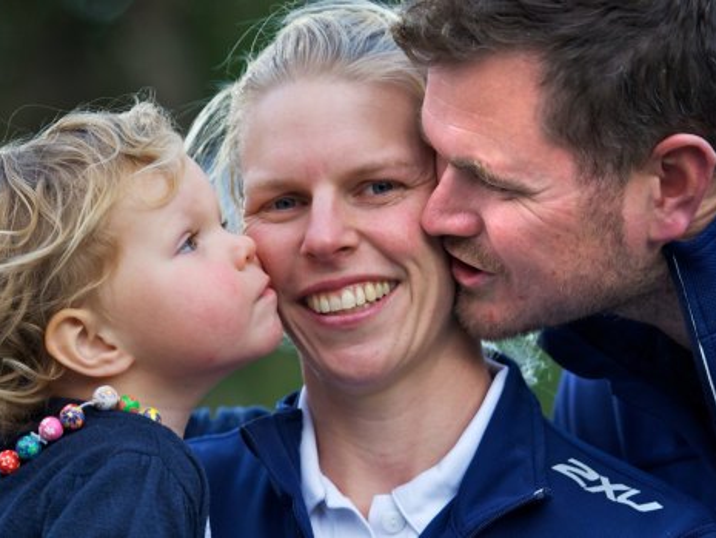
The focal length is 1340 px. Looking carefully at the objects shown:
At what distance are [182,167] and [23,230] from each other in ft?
1.17

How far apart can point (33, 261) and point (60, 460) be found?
357 millimetres

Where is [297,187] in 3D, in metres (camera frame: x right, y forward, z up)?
(-0.12, 2.76, 0.17)

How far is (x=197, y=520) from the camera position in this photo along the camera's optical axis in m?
2.34

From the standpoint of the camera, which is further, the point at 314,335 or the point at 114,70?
the point at 114,70

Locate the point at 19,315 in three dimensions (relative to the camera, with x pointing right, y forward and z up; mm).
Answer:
(-605, 2398, -83)

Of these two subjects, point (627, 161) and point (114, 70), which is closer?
point (627, 161)

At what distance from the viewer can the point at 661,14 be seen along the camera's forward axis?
2848mm

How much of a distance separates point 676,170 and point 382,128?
0.67 meters

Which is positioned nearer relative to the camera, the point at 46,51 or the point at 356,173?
the point at 356,173

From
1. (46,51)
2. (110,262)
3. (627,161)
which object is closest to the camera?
(110,262)

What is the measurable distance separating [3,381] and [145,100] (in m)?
0.82

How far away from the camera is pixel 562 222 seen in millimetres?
2909

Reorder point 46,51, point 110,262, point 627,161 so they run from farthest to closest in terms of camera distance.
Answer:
1. point 46,51
2. point 627,161
3. point 110,262

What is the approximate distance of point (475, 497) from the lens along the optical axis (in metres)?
2.64

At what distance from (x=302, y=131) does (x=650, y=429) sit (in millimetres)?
1166

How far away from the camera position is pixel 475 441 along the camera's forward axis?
9.17 ft

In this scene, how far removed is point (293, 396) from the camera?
3114 mm

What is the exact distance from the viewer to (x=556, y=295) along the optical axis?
2972 millimetres

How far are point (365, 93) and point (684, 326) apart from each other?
88cm

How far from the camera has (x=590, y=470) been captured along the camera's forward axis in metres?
2.74

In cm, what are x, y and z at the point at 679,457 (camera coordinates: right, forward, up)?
(75, 314, -44)

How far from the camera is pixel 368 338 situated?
2756 mm
